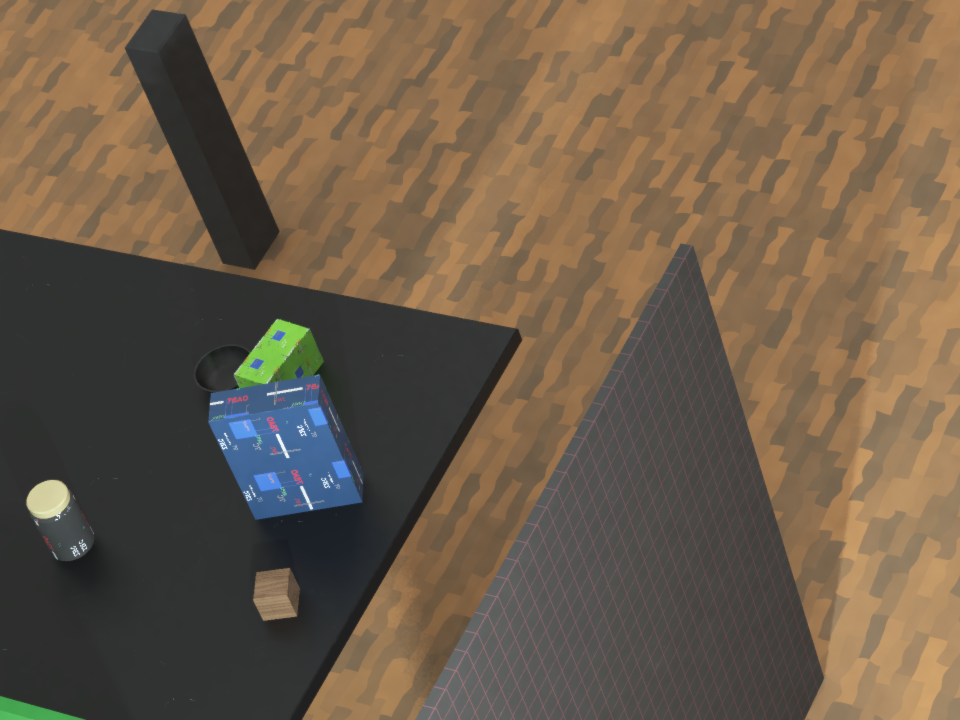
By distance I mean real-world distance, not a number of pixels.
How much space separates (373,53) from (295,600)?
2.25 m

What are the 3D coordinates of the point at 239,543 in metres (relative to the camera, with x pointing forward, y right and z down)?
(4.834, -0.356, 0.272)

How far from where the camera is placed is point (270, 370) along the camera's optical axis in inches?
194.83

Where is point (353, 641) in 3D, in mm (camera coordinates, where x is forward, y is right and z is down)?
(5698, -221, 491)

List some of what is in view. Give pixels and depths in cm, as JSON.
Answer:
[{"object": "bowl", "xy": [220, 368], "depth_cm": 508.4}, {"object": "jar", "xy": [60, 520], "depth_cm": 482.8}]

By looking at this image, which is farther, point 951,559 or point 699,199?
point 699,199

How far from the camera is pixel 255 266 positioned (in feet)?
20.96

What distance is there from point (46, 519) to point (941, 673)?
1509 millimetres

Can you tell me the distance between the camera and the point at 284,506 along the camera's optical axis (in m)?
4.83

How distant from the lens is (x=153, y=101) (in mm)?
6101

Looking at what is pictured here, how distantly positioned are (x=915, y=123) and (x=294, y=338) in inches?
66.79

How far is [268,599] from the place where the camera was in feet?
15.36

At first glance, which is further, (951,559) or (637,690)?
(951,559)

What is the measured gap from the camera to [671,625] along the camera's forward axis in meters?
4.81

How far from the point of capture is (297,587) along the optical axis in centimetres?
473.2

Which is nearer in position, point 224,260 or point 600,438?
point 600,438

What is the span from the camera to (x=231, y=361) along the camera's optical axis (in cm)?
508.4

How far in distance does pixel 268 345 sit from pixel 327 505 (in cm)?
30.0
